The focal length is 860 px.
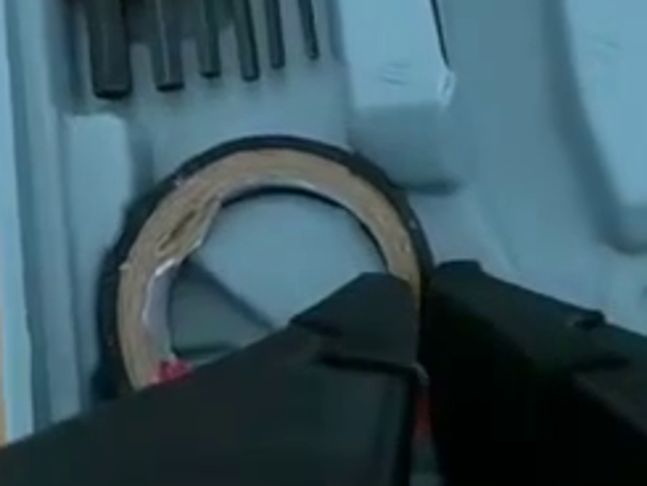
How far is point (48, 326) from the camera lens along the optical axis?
100 mm

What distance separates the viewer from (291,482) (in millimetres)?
41

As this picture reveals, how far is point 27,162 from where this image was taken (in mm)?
100

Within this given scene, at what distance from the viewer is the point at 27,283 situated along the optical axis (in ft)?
0.322

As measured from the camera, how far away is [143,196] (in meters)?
0.107

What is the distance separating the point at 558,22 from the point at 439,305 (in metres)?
0.051

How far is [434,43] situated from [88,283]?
0.053 metres

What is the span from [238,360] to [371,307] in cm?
2.0

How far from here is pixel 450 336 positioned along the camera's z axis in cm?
8.7

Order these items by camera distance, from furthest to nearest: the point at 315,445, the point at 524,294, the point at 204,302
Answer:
the point at 204,302, the point at 524,294, the point at 315,445

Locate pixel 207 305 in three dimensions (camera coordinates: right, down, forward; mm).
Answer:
(-15, 8, 109)

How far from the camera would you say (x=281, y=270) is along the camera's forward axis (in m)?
0.108

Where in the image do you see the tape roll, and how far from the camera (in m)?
[262,231], 0.108 m

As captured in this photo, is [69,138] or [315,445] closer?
[315,445]

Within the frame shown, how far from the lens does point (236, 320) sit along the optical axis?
0.109 meters

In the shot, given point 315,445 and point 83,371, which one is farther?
point 83,371

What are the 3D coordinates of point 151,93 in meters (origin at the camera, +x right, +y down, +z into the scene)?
(-0.023, -0.020, 0.114)
